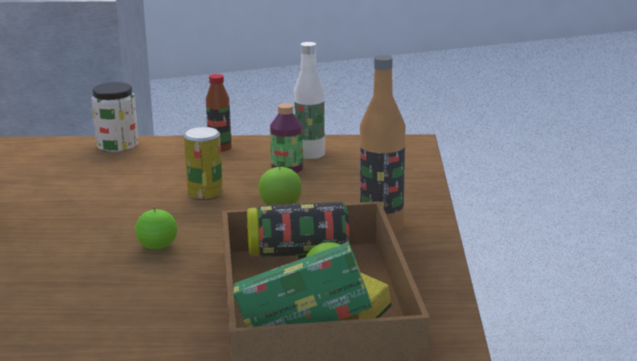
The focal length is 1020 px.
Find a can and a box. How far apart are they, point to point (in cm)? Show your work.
Can: at (203, 163), depth: about 184.3 cm
Box: at (305, 290), depth: about 132.8 cm
Offset across the image: about 26.0 cm
Depth offset = 184.3 - 132.8 = 51.5 cm
Straight-line distance = sqrt(offset across the image^2 + depth offset^2) = sqrt(26.0^2 + 51.5^2) = 57.7 cm
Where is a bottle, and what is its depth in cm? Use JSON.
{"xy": [218, 110], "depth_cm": 207.1}
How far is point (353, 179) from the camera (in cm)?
195.8
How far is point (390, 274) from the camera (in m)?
1.568
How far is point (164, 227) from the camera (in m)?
1.657
